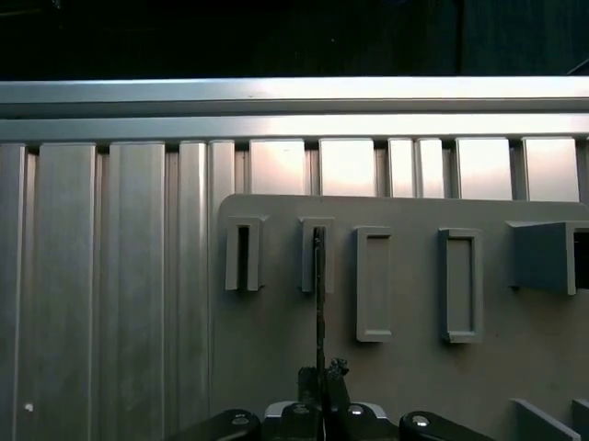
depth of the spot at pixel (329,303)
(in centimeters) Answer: about 19.4 centimeters
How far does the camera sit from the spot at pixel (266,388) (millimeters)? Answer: about 191 millimeters
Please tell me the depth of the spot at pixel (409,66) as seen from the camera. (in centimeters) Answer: about 105.3 centimeters
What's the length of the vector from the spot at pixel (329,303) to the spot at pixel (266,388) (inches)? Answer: about 2.2 inches
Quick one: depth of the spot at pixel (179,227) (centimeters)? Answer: about 20.1 centimeters
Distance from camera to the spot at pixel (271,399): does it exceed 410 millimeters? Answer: no
